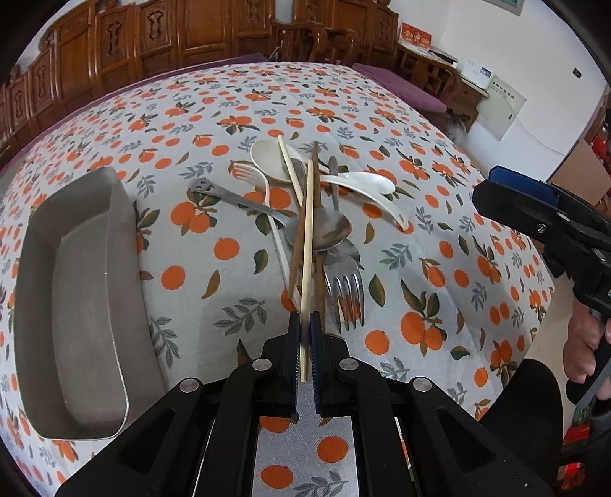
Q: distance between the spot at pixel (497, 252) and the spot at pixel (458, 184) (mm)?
approx. 121 millimeters
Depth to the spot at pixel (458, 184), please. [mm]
approx. 292 millimeters
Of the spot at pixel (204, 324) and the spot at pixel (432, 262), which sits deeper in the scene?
the spot at pixel (432, 262)
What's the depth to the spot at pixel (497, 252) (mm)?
approx. 237 millimeters
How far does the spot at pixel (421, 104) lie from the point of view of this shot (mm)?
approx. 791 millimeters
